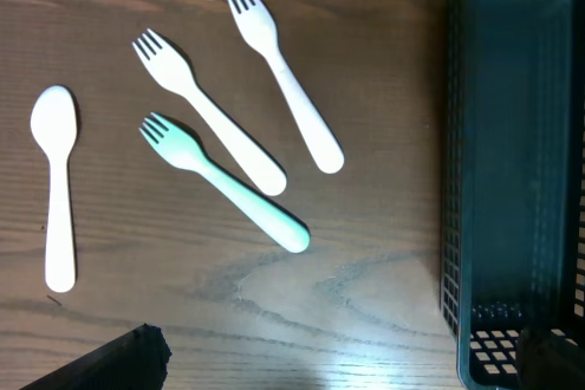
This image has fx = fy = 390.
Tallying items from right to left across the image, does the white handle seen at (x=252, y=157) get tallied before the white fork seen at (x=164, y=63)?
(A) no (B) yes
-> B
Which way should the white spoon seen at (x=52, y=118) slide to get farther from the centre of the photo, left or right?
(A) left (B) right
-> A
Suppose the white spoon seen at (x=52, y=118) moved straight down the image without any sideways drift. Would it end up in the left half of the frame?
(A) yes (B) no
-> A
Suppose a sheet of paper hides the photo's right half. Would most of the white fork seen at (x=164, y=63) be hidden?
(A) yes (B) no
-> B
